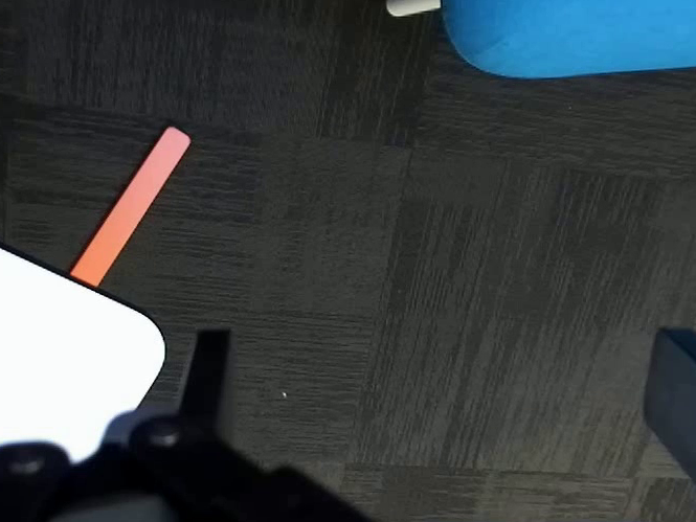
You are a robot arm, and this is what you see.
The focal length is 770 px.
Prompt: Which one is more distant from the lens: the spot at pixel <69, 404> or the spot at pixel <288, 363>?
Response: the spot at pixel <288, 363>

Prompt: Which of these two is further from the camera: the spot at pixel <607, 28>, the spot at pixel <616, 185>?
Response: the spot at pixel <616, 185>

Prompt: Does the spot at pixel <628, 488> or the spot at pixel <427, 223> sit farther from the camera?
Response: the spot at pixel <628, 488>

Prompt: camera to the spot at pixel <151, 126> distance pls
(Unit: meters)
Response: 1.18 metres

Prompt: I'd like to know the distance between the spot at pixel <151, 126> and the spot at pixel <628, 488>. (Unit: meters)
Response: 1.26 metres

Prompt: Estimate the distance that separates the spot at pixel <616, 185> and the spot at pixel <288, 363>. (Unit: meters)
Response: 0.67 metres

